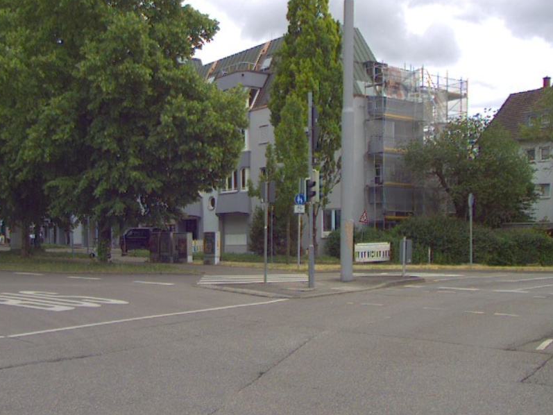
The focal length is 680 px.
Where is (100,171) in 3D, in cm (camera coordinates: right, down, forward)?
(-637, -128, 2430)

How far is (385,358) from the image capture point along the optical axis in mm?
8648

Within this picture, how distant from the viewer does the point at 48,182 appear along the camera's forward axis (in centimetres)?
2385

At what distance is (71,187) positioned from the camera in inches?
960

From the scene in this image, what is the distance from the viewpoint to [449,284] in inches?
795

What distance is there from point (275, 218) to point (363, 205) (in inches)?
310

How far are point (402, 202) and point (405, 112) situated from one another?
543cm

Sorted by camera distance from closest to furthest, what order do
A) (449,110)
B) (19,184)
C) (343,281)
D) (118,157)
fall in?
(343,281) → (118,157) → (19,184) → (449,110)

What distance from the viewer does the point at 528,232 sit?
40840mm

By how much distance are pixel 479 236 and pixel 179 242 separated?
56.8 ft

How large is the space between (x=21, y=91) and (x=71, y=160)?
429 cm

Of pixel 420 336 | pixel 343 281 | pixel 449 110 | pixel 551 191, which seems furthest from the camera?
pixel 551 191

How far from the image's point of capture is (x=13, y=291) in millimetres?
16182

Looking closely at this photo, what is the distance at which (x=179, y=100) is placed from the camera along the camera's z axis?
2344cm

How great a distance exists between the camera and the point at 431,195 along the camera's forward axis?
46.4 m

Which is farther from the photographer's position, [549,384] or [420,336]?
[420,336]

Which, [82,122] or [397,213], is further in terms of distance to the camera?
[397,213]

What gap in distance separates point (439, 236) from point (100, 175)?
2171cm

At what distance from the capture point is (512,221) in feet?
158

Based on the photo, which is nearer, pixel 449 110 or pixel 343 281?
pixel 343 281

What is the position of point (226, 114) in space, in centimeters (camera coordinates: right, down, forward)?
(-183, -315, 2438)

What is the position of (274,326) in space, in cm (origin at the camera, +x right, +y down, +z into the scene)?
(-5, 190, 1147)

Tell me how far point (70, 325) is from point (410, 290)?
32.8 ft
